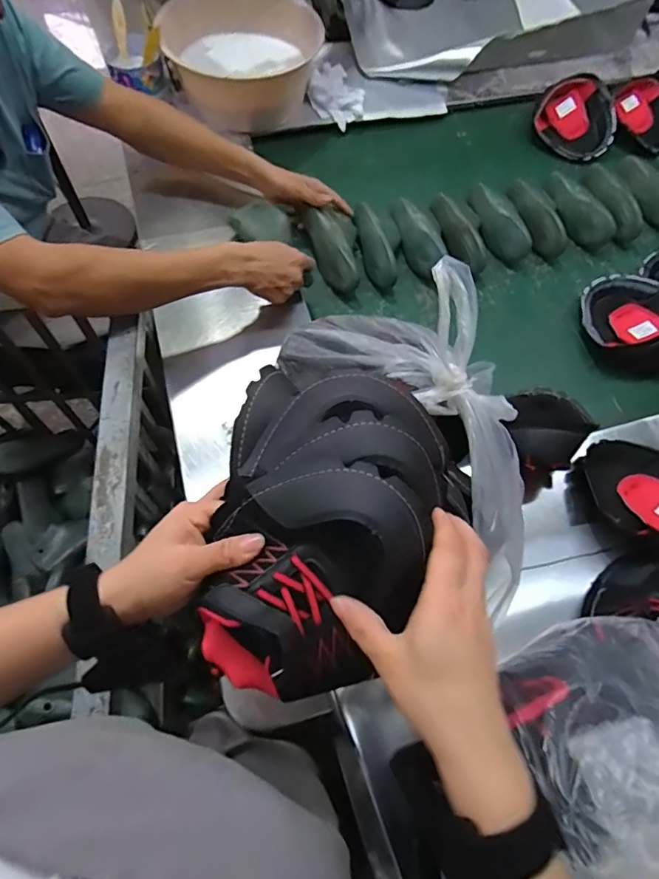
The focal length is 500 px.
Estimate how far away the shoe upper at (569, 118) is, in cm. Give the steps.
Opposite edges: (577, 74), (577, 163)
True span ≈ 18.8 cm
Span in pixels = 163 - 74 = 89 px
Distance = focal length × true span / span in pixels = 500 × 18.8 / 89 = 105.6 cm
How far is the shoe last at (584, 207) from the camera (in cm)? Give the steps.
Opposite edges: (548, 177), (608, 243)
True span ≈ 17.3 cm
Span in pixels = √((608 - 548)² + (243 - 177)²) = 89 px
Distance = focal length × true span / span in pixels = 500 × 17.3 / 89 = 97.2 cm
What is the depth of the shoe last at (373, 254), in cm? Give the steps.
Opposite edges: (364, 202), (387, 293)
True span ≈ 16.9 cm
Span in pixels = √((387 - 364)² + (293 - 202)²) = 94 px
Distance = focal length × true span / span in pixels = 500 × 16.9 / 94 = 89.9 cm
